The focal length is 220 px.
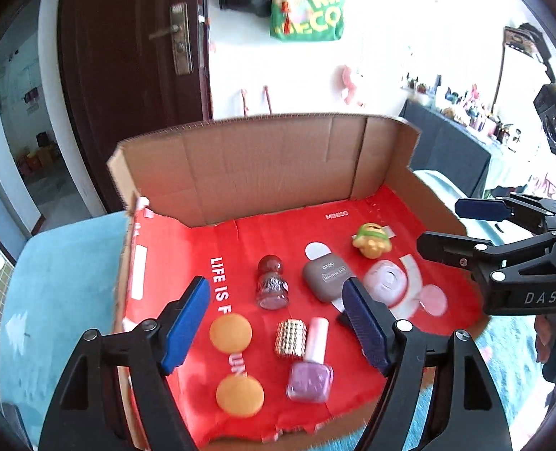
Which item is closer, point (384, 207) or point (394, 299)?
point (394, 299)

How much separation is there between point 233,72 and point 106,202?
3.368 feet

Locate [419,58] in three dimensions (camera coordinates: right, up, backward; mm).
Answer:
(864, 1000, -834)

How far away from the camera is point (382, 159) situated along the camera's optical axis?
0.936 feet

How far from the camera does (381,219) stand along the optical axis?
30.2 cm

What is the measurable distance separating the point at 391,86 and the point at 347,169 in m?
1.16

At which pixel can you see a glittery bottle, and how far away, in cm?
[272,286], 19.7 cm

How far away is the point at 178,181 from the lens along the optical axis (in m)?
0.22

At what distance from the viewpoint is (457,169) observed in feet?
2.62

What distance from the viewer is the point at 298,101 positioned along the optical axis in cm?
98.3

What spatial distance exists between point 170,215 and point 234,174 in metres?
0.10

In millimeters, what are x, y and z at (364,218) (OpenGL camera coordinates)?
(126, 10, -302)

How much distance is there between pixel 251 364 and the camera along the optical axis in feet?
0.55

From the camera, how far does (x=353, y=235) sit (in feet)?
0.92

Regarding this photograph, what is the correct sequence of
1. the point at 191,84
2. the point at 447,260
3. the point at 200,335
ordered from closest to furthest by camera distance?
the point at 447,260 → the point at 200,335 → the point at 191,84

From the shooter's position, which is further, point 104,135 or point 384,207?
point 104,135

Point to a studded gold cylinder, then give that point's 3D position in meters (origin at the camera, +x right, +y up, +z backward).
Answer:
(290, 338), at (0.010, -0.093, -0.164)

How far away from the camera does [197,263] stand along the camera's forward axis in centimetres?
23.9

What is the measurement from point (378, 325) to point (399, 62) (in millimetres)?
1413

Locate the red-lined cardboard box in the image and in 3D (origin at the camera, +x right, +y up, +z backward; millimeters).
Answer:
[262,172], at (-18, 61, -252)
